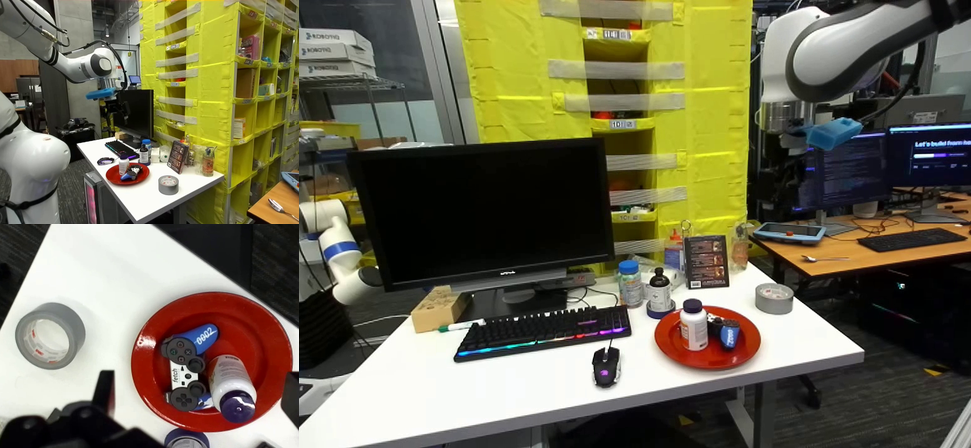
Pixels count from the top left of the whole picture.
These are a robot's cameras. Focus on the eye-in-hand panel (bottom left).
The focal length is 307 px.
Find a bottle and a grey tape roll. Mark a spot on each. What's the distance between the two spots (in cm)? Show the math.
Bottle: at (231, 377), depth: about 45.5 cm
Grey tape roll: at (51, 336), depth: about 53.9 cm
Gap across the image: about 29.8 cm
Depth gap = 53.9 - 45.5 = 8.4 cm
Distance = sqrt(gap across the image^2 + depth gap^2) = sqrt(29.8^2 + 8.4^2) = 31.0 cm
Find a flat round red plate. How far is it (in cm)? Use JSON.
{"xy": [251, 319], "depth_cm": 48.4}
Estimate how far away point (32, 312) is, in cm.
47.7
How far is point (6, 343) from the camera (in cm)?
55.6
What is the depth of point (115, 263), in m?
0.480
